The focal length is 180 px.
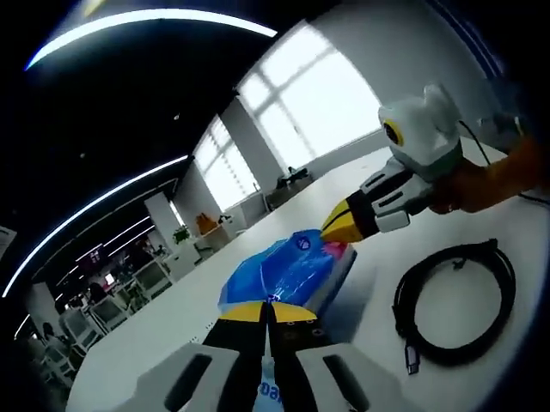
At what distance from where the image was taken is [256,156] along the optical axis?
2.89 meters

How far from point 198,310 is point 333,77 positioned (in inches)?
95.43

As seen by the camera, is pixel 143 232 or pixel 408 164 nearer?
pixel 408 164

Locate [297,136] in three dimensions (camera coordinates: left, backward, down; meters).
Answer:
(-0.357, -2.344, -1.132)

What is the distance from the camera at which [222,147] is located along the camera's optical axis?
3.41m

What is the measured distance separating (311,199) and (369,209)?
28.09 inches

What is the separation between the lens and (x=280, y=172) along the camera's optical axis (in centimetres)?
274.5

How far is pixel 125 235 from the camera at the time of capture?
4.11 m

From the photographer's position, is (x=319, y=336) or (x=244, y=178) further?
(x=244, y=178)

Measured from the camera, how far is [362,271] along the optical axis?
0.716 ft

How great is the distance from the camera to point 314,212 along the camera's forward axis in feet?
2.02

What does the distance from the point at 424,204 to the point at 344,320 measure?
14.0 centimetres

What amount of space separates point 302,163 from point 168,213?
13.719ft

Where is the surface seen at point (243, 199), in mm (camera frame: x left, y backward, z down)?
(587, -3712, -365)

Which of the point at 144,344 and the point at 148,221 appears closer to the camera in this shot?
the point at 144,344

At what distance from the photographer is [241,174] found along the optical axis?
11.261 feet

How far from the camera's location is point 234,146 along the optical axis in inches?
125.71
